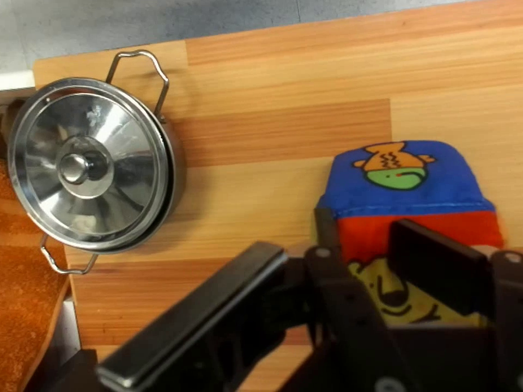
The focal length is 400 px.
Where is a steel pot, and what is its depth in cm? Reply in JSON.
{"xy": [95, 153], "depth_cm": 23.5}
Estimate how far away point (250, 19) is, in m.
0.788
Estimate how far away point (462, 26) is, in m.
0.220
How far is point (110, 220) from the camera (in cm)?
24.2
